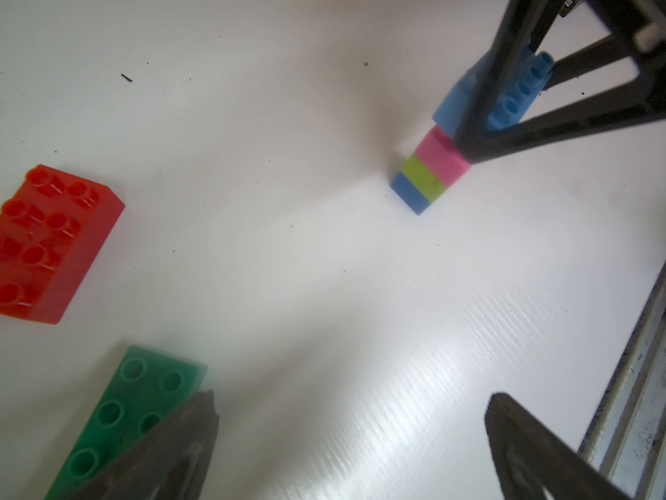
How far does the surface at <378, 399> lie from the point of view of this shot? 6.4 inches from the camera.
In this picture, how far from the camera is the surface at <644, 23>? Maybe 2.6 inches.
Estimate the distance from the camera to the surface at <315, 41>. Maybe 9.2 inches.
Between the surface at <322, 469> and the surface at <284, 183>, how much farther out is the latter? The surface at <284, 183> is 1.7 inches farther back.
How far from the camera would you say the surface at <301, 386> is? Approximately 6.1 inches.
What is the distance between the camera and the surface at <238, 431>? Depth: 5.6 inches.
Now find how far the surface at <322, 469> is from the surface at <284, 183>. About 6.2 inches, straight-line.
